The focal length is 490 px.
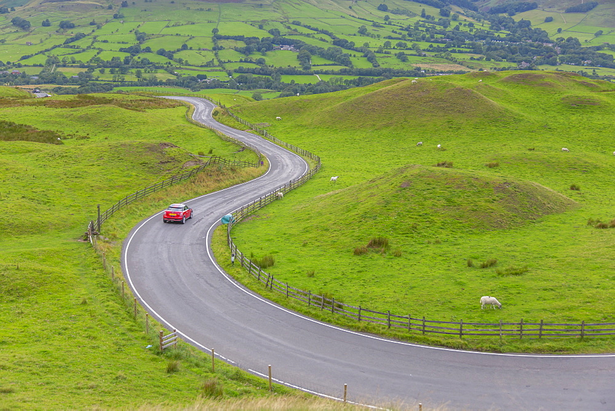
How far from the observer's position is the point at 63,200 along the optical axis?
52.9m

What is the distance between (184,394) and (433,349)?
13.5 meters

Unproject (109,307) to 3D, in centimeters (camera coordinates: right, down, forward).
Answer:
(-1210, 627, 3016)

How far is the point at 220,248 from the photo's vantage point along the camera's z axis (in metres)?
44.2

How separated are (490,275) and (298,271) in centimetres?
1389

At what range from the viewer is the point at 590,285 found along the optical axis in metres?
32.4

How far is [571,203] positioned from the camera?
54.1 meters

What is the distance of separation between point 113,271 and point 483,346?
974 inches

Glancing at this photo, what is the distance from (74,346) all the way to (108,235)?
21873 millimetres

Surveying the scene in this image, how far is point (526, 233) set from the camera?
43438 millimetres

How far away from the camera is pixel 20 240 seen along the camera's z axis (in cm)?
4200

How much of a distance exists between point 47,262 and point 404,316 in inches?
1031

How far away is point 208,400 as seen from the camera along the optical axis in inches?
808

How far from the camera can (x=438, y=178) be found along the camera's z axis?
167 ft

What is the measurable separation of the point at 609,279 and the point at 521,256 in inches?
245

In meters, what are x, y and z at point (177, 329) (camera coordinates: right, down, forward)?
(-7.73, 7.37, 29.30)

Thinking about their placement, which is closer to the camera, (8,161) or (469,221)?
(469,221)

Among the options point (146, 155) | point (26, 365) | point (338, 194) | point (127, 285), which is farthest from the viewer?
point (146, 155)

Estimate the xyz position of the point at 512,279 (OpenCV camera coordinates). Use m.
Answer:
(14.14, 5.11, 33.97)

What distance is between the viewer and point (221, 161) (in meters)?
74.9

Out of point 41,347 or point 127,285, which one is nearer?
point 41,347

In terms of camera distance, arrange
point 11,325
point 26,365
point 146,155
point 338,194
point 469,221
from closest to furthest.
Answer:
point 26,365 → point 11,325 → point 469,221 → point 338,194 → point 146,155

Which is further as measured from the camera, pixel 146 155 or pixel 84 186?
pixel 146 155
